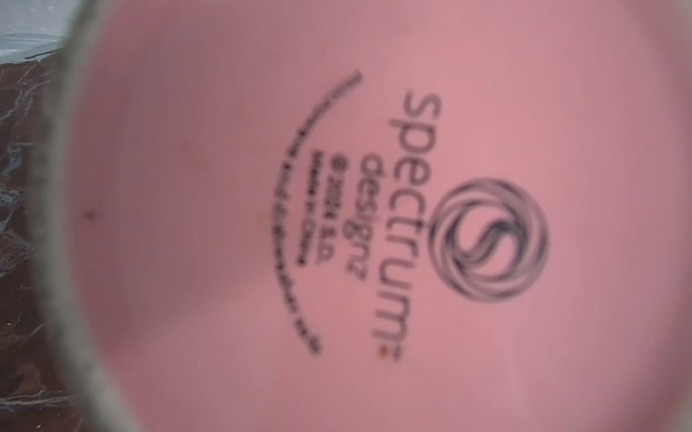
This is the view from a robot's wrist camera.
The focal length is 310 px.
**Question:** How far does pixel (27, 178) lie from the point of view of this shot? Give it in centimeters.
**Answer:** 32.4 cm

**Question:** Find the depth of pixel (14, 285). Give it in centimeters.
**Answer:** 28.4 cm

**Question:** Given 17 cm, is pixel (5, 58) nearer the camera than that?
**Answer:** nope

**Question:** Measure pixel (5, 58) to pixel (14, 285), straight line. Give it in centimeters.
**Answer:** 27.2 cm

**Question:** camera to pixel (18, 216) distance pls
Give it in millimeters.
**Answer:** 307 mm

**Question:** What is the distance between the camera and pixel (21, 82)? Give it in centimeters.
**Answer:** 36.5 cm

